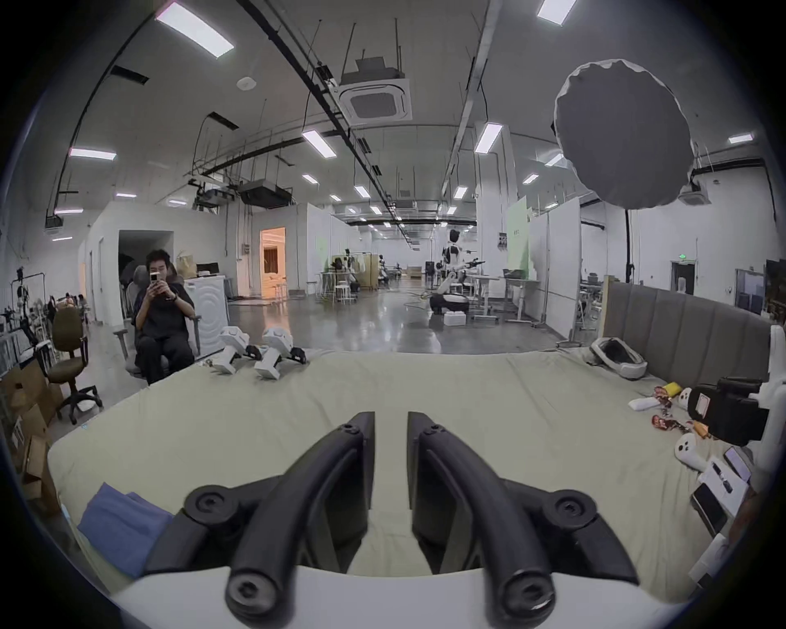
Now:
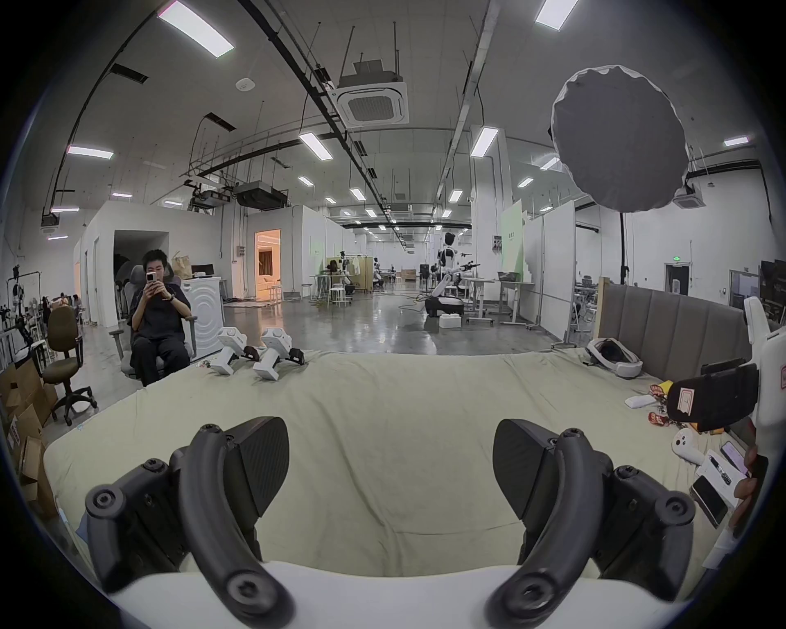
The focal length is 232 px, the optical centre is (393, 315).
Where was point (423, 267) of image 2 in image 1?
[428, 264]
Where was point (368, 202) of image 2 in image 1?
[373, 199]
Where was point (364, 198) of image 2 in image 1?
[368, 195]
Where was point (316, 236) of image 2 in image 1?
[321, 233]
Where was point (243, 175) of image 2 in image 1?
[247, 174]
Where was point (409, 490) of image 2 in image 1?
[403, 491]
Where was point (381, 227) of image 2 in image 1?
[386, 225]
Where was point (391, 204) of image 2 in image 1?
[396, 201]
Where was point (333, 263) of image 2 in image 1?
[338, 261]
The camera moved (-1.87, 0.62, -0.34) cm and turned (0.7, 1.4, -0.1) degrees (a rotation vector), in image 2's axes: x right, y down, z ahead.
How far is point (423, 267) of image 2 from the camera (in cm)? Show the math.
Match in image 1: (428, 264)
Lens distortion: small
With the camera's turn undone = (428, 264) rotated by (-0.7, -1.4, 0.1) degrees = (422, 267)
Disparity in x = 422 - 423 = -1 px, too small to triangulate
Estimated depth ≈ 656.8 cm
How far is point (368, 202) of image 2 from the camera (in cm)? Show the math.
Match in image 1: (373, 199)
Lens distortion: too large to triangulate
Estimated depth ≈ 720.7 cm
